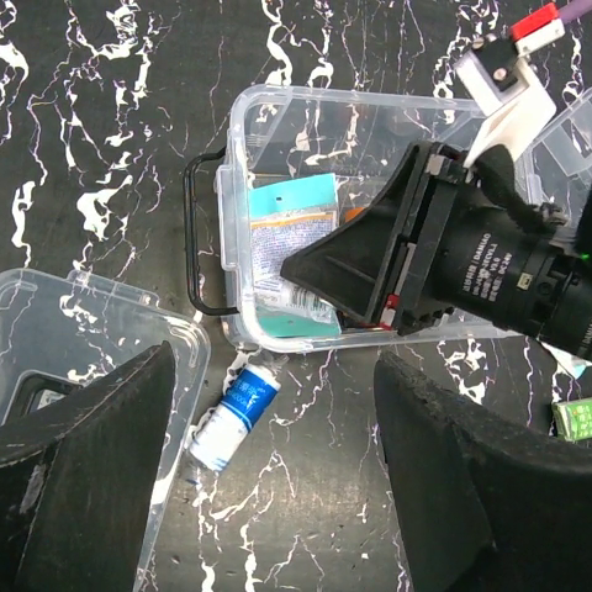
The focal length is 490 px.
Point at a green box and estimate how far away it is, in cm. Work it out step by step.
Location: (588, 418)
Edge pixels: (583, 400), (589, 436)
Apparent span = √((589 - 583)² + (436 - 400)²) = 36 px
Actual span ≈ 3.4 cm
Depth = focal length · actual span / apparent span = 490 · 3.4 / 36 = 46.3 cm
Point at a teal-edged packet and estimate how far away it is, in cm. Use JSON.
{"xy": [308, 191], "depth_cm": 34.2}
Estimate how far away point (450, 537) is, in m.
0.083
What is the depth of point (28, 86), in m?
0.380
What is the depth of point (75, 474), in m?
0.080
